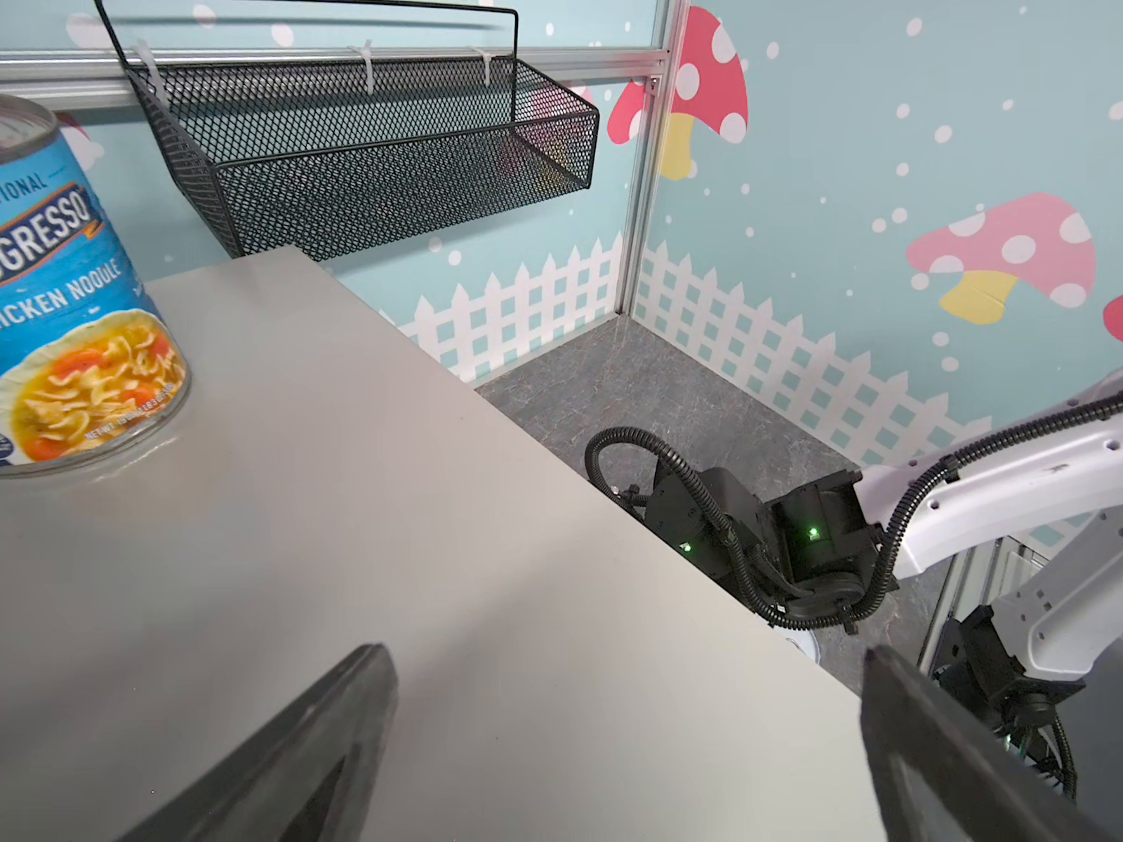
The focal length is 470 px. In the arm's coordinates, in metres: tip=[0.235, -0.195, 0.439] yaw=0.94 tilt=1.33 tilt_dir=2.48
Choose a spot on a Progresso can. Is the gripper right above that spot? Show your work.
Progresso can: pixel (63, 370)
Spot straight below the gripper: (584, 793)
Error right in the image ≈ -0.210 m
Error up in the image ≈ 0.111 m
Image right, in the arm's axes = (cos(yaw), sin(yaw)) = (cos(0.94), sin(0.94)) = (0.590, 0.808)
Image up, in the arm's axes = (-sin(yaw), cos(yaw)) = (-0.808, 0.590)
Move = error right · image right + error up · image up = -0.210 · (0.590, 0.808) + 0.111 · (-0.808, 0.590) = (-0.214, -0.104) m
Goal = tip + move = (0.235, -0.195) + (-0.214, -0.104) = (0.021, -0.299) m
Length of the move = √((-0.214)² + (-0.104)²) = 0.238 m
Lined up (within 0.02 m)? 0.238 ≥ 0.02, so no
